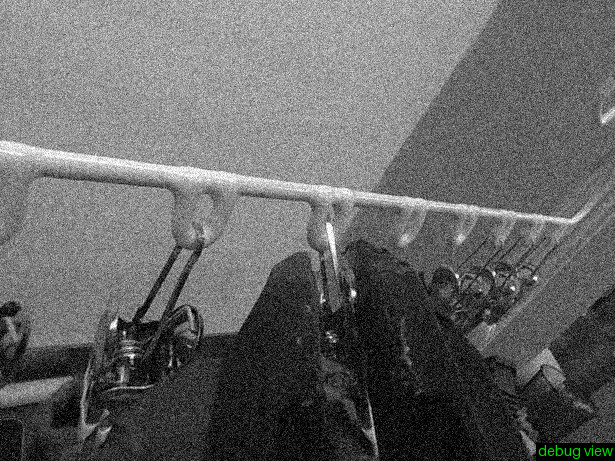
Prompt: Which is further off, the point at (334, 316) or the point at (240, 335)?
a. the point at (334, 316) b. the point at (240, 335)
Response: a

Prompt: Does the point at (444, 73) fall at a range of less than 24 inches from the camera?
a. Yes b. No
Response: b

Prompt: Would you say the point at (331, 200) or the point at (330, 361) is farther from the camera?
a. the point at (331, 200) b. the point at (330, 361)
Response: a

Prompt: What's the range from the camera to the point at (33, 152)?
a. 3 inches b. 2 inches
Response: a

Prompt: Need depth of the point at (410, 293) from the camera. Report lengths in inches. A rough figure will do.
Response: 3 inches

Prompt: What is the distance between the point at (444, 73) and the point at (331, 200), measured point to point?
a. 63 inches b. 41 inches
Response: b

